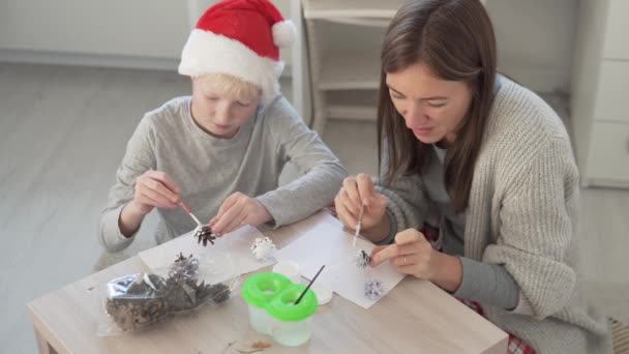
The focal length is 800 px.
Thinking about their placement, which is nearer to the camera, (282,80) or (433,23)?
(433,23)

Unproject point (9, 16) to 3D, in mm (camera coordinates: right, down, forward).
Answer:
(-1162, -614, 3049)

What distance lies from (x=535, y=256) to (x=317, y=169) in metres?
0.47

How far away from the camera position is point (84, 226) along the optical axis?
2297 millimetres

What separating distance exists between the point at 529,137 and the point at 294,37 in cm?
53

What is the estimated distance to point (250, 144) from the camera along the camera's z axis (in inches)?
64.9

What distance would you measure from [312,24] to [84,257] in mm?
998

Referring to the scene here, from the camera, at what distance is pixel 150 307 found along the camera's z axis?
1140mm

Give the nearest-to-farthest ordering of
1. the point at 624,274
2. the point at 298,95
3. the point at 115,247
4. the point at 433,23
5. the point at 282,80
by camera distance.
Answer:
the point at 433,23 → the point at 115,247 → the point at 624,274 → the point at 298,95 → the point at 282,80

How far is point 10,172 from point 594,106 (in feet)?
5.93

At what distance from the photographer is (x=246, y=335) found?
1135 mm

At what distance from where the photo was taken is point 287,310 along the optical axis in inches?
41.8

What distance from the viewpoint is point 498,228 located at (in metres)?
1.40

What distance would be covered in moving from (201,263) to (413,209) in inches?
17.9

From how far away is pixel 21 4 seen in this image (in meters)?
3.02

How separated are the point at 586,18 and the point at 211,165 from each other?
1592 mm

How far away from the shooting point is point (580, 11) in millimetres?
2799

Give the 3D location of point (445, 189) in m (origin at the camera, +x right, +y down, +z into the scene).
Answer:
(0.25, 0.02, 1.51)

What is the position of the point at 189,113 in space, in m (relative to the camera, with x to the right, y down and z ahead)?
(-0.25, -0.13, 1.60)

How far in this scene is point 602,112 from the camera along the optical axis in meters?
2.35

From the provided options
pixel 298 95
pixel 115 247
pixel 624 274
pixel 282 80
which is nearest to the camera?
pixel 115 247

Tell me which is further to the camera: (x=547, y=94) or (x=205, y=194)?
(x=547, y=94)

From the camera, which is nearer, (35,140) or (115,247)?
(115,247)
